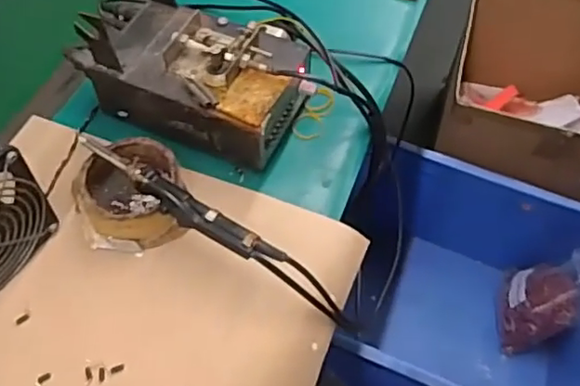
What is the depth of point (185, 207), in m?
0.467
